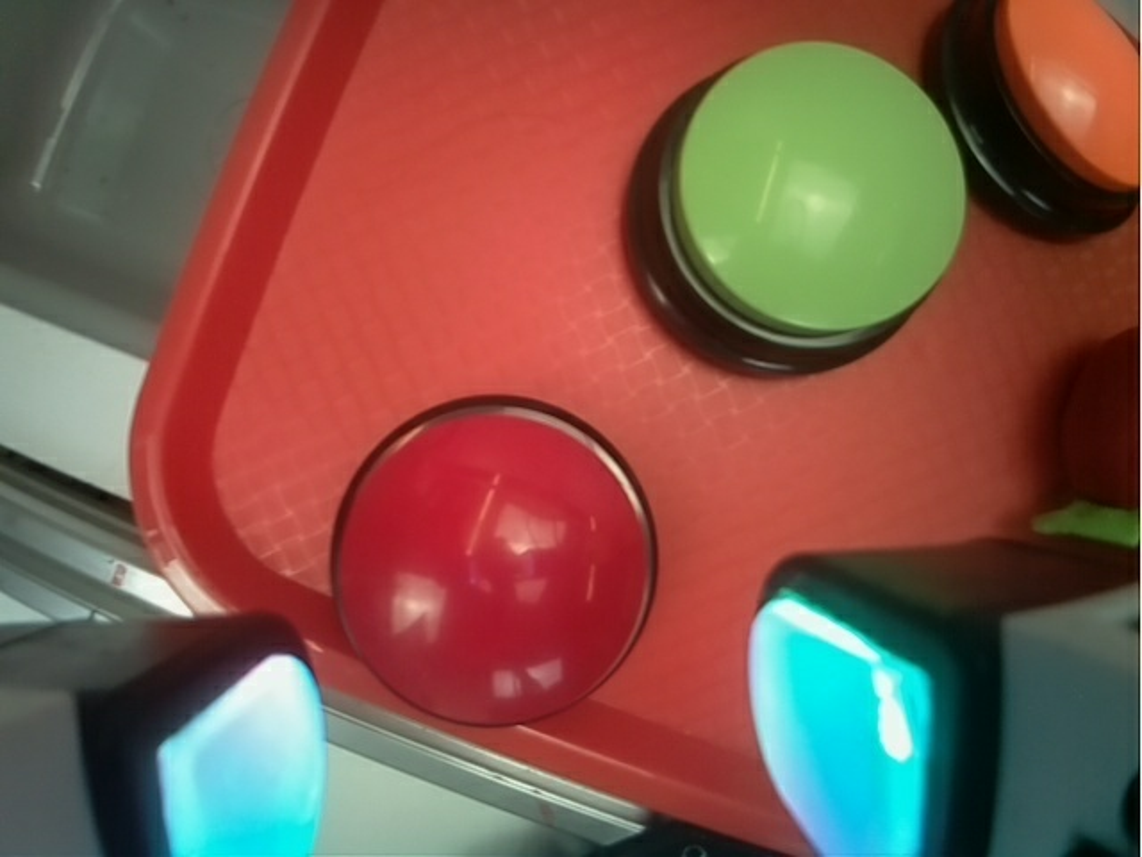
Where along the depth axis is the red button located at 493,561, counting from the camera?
129 millimetres
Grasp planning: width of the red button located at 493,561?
74 millimetres
